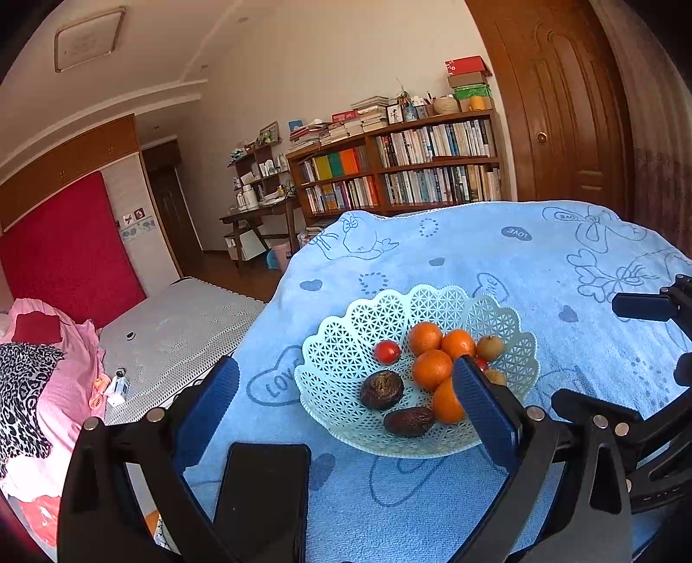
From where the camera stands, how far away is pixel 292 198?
2208 millimetres

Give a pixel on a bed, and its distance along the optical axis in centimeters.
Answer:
[173,329], 130.0 centimeters

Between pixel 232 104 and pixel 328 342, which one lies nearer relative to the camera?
pixel 328 342

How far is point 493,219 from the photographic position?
548mm

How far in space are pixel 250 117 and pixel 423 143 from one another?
2.144 m

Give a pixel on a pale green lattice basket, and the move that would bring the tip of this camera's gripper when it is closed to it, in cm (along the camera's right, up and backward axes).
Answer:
[346, 360], offset (0.4, -4.7, -14.9)

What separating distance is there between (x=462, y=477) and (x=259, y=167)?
9.276 feet

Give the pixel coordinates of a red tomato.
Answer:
[386, 352]

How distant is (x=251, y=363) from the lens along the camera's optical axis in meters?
0.275

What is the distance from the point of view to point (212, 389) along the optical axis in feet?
0.286

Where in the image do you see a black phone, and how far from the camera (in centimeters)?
(264, 498), 15.2 centimeters

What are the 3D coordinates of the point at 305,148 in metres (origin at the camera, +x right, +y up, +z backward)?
(-0.296, 1.049, -1.870)

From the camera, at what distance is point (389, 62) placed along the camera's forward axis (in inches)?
52.26

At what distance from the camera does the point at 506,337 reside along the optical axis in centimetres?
22.2

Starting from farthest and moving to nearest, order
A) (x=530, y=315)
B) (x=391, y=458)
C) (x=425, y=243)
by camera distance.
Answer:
(x=425, y=243), (x=530, y=315), (x=391, y=458)

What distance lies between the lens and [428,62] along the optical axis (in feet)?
3.872

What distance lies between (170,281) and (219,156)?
74.56 inches

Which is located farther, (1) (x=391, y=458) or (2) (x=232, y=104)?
(2) (x=232, y=104)

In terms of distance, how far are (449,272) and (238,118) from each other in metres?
3.273

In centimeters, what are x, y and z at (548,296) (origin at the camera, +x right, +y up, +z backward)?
(28.9, -1.8, -29.4)

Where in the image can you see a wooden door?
(562, 113)

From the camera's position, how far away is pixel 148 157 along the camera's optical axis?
3.641 metres
